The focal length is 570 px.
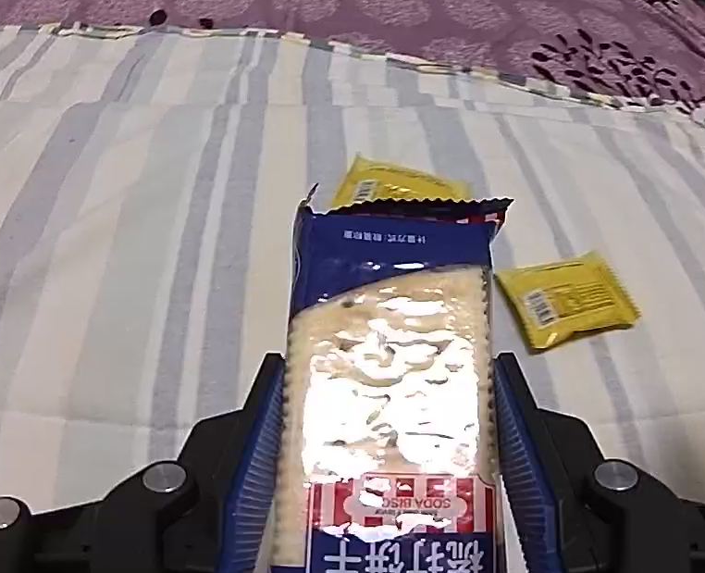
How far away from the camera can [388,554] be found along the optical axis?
0.095m

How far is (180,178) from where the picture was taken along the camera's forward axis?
345 mm

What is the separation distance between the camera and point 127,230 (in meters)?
0.308

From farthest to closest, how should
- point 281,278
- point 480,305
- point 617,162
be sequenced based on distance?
point 617,162, point 281,278, point 480,305

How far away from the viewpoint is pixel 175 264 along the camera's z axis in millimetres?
297

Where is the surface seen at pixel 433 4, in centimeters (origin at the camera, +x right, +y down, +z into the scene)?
(10.5, -37.2, 68.4)

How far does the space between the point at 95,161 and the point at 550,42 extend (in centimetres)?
59.5

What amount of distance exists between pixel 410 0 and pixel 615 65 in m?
0.294

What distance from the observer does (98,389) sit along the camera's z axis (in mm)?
240

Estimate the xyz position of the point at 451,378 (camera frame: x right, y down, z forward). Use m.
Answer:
(0.020, 0.019, 0.115)

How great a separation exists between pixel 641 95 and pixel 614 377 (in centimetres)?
51.7

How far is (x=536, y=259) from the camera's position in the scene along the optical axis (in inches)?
12.80

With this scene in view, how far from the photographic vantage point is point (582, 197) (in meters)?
0.375

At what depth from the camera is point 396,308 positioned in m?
0.122

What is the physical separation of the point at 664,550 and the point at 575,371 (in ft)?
0.742

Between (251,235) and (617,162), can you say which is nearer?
(251,235)

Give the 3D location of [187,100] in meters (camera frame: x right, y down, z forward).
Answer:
(-0.149, -0.162, 0.472)

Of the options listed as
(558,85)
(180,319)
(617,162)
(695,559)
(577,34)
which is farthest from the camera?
(577,34)

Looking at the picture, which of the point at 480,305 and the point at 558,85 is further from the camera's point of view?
the point at 558,85

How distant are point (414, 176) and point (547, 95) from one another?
1.065ft

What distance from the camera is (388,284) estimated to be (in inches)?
4.93

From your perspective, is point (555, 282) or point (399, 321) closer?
point (399, 321)

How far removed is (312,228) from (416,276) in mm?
27
